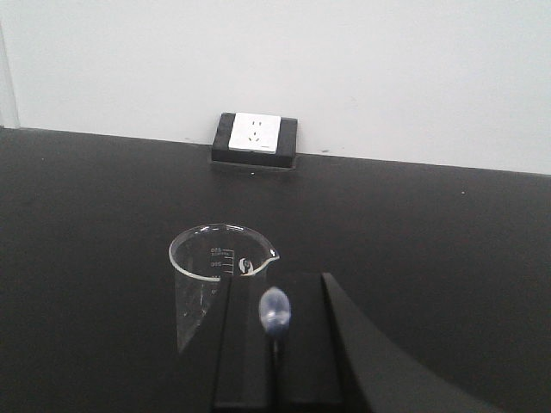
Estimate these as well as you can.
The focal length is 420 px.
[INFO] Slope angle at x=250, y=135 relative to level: 33°
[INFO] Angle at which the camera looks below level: 26°
